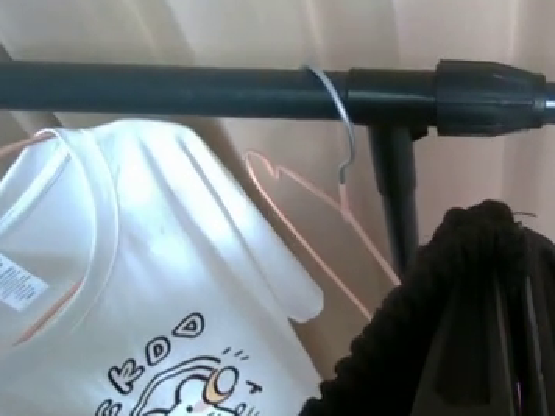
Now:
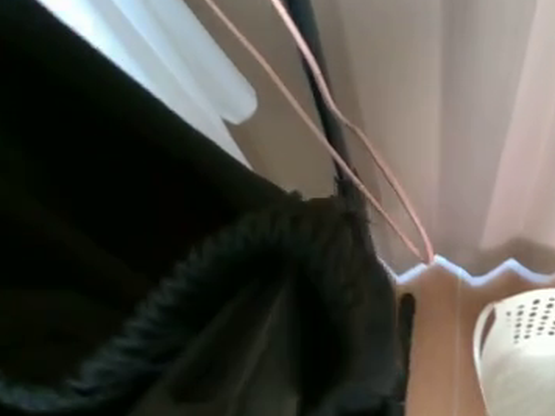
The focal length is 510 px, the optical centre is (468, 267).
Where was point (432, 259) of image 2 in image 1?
out of view
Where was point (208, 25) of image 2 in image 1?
[285, 238]
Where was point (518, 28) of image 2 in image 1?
out of view
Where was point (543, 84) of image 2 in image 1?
out of view
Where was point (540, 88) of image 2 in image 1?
out of view
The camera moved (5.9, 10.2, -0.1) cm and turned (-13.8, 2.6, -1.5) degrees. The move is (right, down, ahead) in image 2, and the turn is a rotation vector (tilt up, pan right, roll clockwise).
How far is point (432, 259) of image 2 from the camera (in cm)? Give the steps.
In image 1: out of view, so can't triangulate
Depth by eye ≈ 134.8 cm
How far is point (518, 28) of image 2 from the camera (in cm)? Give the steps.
In image 1: out of view, so can't triangulate
Depth by eye ≈ 66.6 cm
